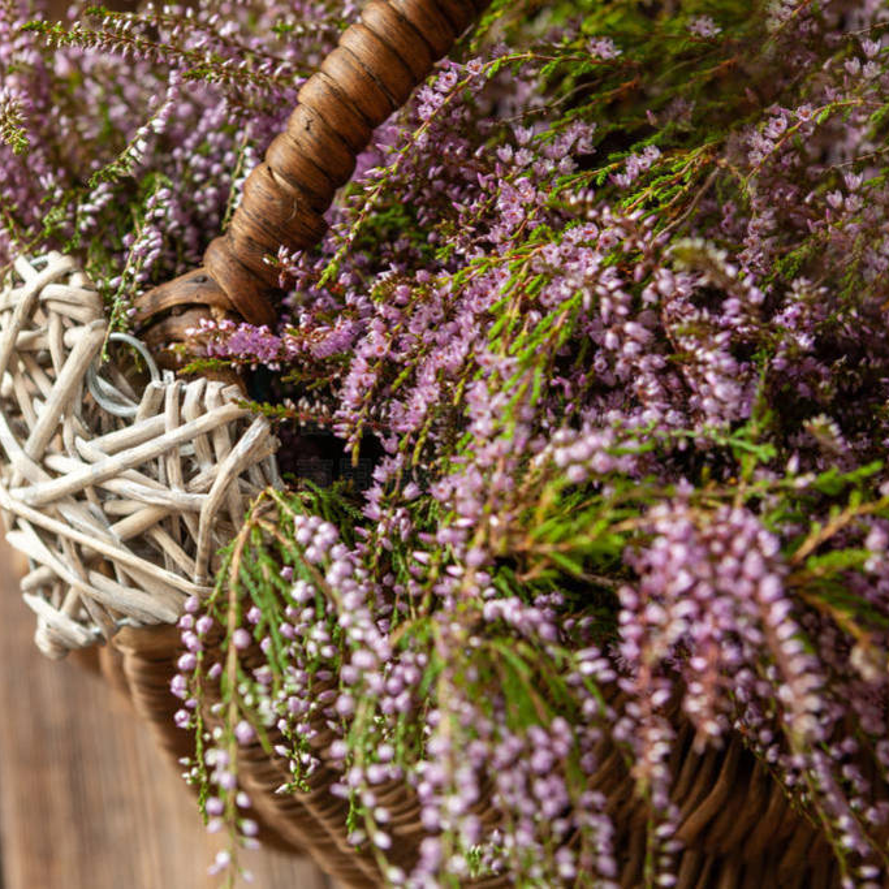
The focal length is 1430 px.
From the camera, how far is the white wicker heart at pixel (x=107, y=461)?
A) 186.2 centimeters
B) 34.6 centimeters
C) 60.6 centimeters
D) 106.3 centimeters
B
